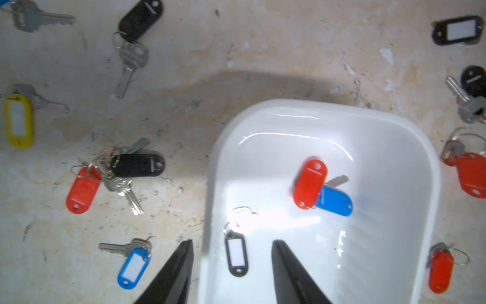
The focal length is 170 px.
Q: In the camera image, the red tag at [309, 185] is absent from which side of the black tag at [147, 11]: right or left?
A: left
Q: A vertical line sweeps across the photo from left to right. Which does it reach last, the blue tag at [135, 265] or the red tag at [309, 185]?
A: the red tag
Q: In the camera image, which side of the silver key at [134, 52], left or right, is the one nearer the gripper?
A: right
